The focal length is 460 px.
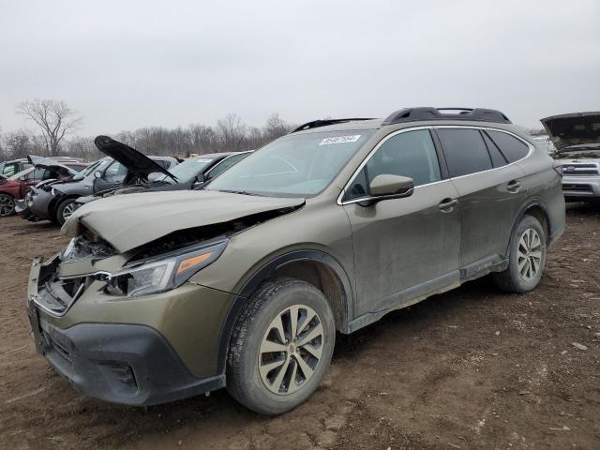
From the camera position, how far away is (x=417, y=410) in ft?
8.99

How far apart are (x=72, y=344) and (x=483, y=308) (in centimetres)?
350

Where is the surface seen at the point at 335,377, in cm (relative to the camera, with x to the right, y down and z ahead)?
(24, 104, 315)

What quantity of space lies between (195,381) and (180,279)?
1.73ft

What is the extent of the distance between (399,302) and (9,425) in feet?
8.47

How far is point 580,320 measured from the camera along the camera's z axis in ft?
13.0

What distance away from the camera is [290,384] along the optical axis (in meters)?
2.69

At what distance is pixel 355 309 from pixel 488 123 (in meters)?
2.55

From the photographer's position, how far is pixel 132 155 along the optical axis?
21.7 feet

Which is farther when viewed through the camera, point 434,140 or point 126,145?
point 126,145

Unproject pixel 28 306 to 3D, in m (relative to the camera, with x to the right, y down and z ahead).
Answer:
(-1.70, 0.51, 2.89)

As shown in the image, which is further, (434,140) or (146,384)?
(434,140)

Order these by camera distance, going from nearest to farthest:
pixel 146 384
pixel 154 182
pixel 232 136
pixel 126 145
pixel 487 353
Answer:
pixel 146 384 → pixel 487 353 → pixel 126 145 → pixel 154 182 → pixel 232 136

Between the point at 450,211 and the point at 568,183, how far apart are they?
22.9ft

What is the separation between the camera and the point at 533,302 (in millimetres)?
4430

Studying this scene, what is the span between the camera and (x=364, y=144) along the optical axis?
3334mm

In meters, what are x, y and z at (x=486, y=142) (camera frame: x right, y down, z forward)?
(1.74, -0.77, 4.31)

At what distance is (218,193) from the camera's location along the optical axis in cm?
339

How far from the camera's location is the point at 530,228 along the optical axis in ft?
14.8

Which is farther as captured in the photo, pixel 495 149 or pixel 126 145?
pixel 126 145

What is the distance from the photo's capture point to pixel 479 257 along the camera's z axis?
13.0 ft

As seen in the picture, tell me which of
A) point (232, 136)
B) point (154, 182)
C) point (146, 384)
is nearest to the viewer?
point (146, 384)

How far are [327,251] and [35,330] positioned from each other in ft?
6.11
